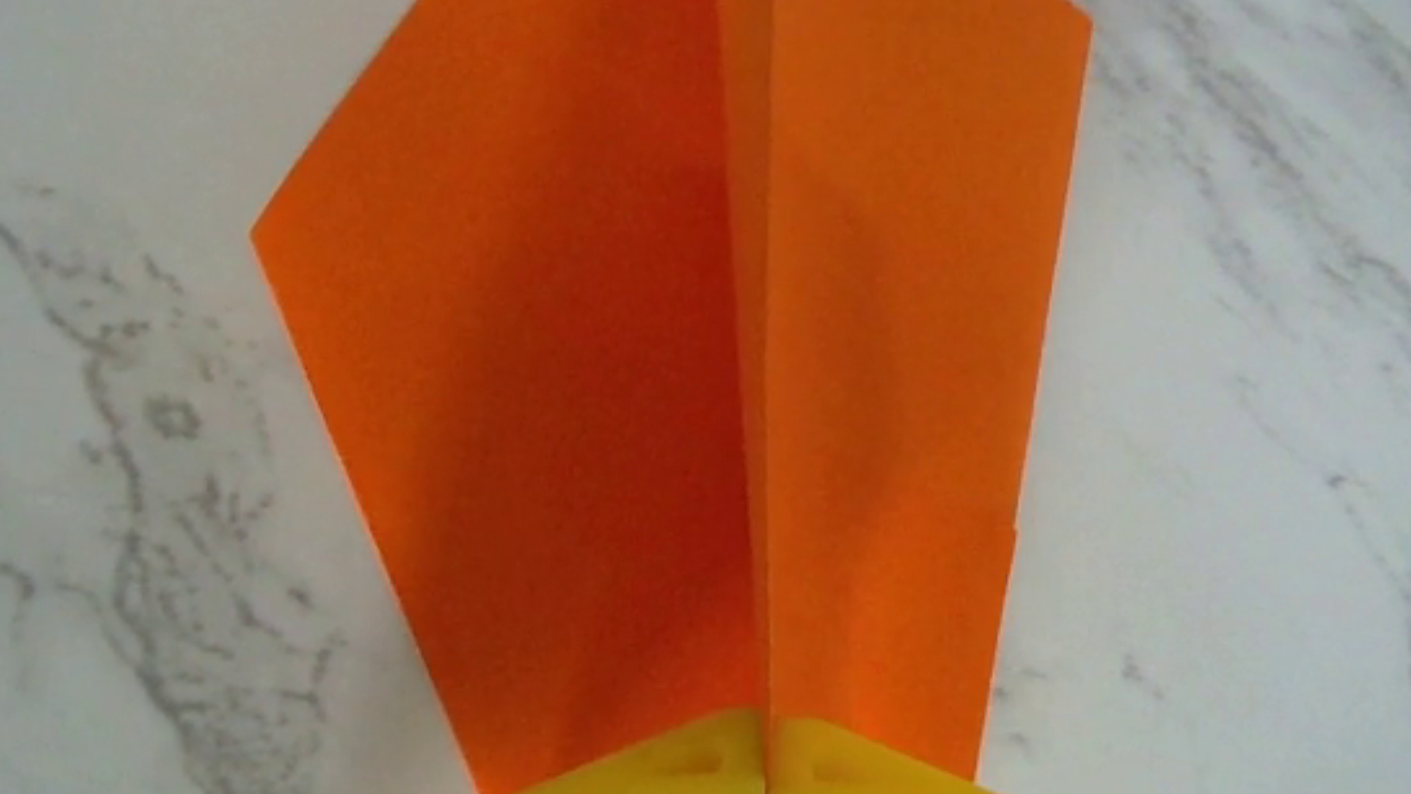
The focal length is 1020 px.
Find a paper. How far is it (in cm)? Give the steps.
Pixel: (662, 252)
Edge pixels: (261, 218), (1041, 334)
Size in pixels = sqrt((1041 - 261)^2 + (334 - 218)^2) = 789 px
Actual size ≈ 10.2 cm
Depth = focal length * actual size / size in pixels = 1020 * 10.2 / 789 = 13.2 cm
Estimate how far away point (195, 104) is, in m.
0.12
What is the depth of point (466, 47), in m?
0.14
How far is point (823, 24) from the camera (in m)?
0.15
